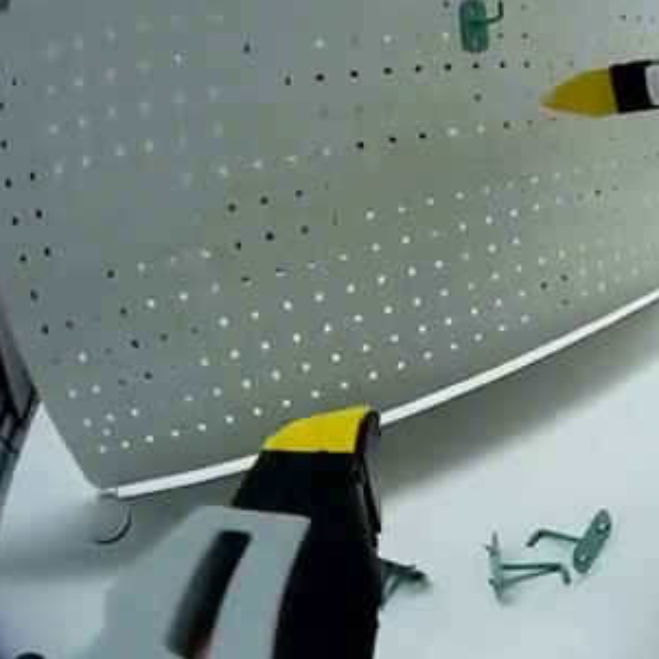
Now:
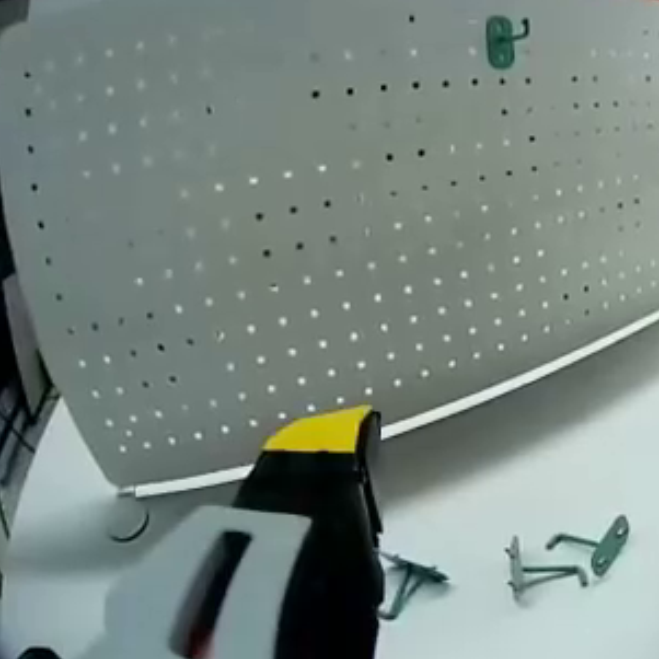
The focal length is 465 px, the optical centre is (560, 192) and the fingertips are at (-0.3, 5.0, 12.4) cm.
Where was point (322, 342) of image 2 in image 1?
[298, 335]
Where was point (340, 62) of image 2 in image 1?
[312, 49]
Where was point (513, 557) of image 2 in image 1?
[493, 554]
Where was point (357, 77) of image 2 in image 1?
[329, 64]
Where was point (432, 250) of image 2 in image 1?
[406, 239]
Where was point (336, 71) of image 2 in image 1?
[308, 57]
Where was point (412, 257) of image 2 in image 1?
[387, 246]
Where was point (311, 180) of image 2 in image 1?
[283, 170]
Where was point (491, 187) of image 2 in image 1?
[466, 174]
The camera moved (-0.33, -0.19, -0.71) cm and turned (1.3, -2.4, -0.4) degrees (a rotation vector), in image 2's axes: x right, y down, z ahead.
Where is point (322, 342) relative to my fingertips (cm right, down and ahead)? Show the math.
Same point in image 1: (298, 335)
Lens distortion: too large to triangulate
Estimated depth ≈ 30.6 cm
Right of the camera ≈ -18.0 cm
Down from the camera ≈ 11.3 cm
Offset = (right, down, depth) − fingertips = (-18.0, 11.3, 30.6) − (-0.3, 5.0, 12.4) = (-17.7, 6.3, 18.2) cm
Is that point where the fingertips would close? no
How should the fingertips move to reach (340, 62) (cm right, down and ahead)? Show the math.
Same point in image 1: (312, 49)
Lens distortion: too large to triangulate
Estimated depth ≈ 29.3 cm
Right of the camera ≈ -15.5 cm
Down from the camera ≈ -9.2 cm
Offset = (right, down, depth) − fingertips = (-15.5, -9.2, 29.3) − (-0.3, 5.0, 12.4) = (-15.2, -14.2, 16.9) cm
Is that point where the fingertips would close? no
